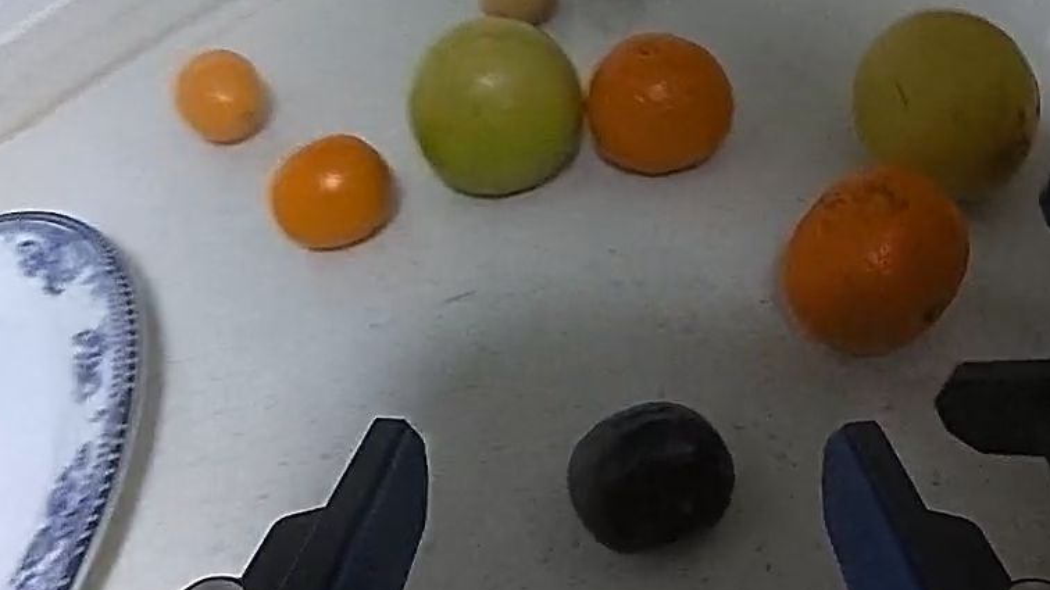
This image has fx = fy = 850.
After swapping the positions of the yellow-green apple near 943,107 and the green apple near 496,107 in an editor, which side of the green apple near 496,107 is the yellow-green apple near 943,107 on, right or left?
Left.
Does reaching the dark plum with the camera take a longer move than reaching the green apple near 496,107?
No.
If the arm picks up objects in order from the right of the image to the left, which does it grab first, the dark plum or the yellow-green apple near 943,107?
The yellow-green apple.
If the dark plum were perfectly sharp in this shot, would any blur on the green apple near 496,107 come from it being in front of the focus or behind the focus?
Behind the focus.
